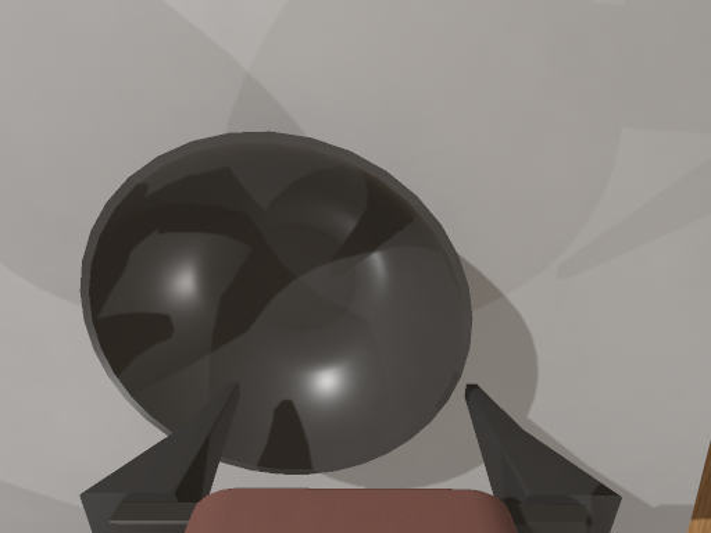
How far away from the viewer does the bowl seen at [278, 300] sit in millimeters?
Answer:
roughly 191 mm
Which is farther out, the point at [196, 64] or the point at [377, 361]?
Answer:
the point at [377, 361]
The point at [636, 422] further away than the point at [195, 89]?
Answer:
yep
the depth at the point at [313, 232] in millimeters?
Answer:
roughly 177 mm
please estimate depth for the point at [59, 90]
[millimeters]
Answer:
roughly 163 mm
